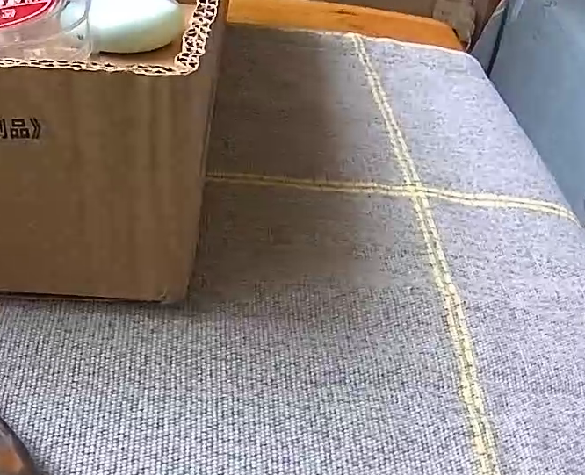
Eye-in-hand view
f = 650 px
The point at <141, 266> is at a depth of 17.2 cm.
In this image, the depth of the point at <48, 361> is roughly 16.6 cm.
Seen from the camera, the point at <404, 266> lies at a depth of 22.0 cm.
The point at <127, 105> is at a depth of 14.2 cm.
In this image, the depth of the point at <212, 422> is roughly 16.0 cm.
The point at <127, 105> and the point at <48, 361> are 7.4 cm apart.
